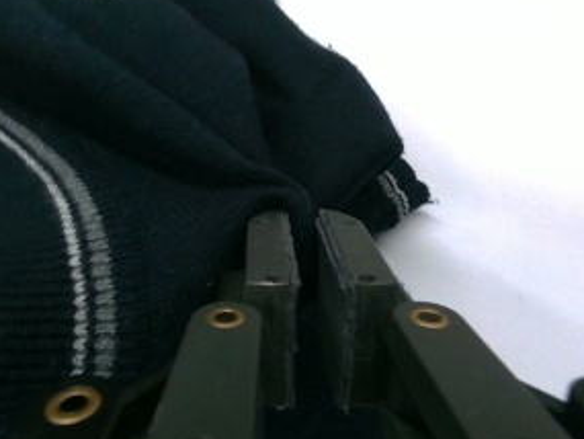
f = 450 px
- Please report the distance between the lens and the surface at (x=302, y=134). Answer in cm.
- Around 16.1 cm.
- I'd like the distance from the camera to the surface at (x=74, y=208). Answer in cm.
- Around 9.5 cm.
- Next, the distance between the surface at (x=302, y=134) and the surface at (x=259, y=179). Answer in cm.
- Around 5.0 cm.
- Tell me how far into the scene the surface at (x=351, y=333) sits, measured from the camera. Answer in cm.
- Around 8.0 cm.
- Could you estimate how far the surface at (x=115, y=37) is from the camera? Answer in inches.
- Around 5.0 in.
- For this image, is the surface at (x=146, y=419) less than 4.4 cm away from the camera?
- No.
